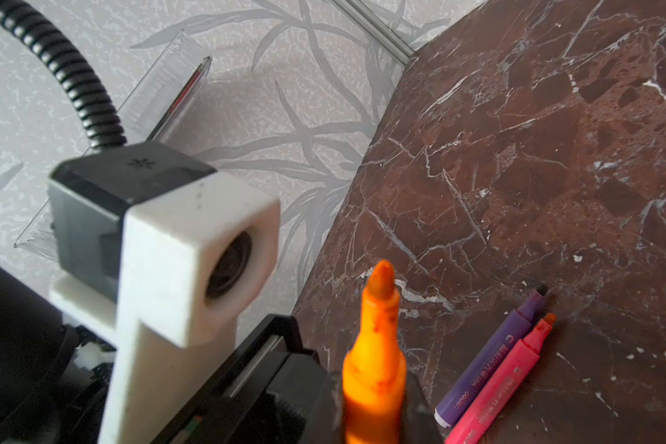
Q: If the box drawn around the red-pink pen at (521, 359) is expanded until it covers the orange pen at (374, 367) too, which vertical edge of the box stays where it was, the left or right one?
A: right
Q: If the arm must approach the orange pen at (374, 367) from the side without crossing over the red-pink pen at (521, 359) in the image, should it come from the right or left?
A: left
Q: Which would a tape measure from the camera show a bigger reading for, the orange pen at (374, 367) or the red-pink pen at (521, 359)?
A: the red-pink pen
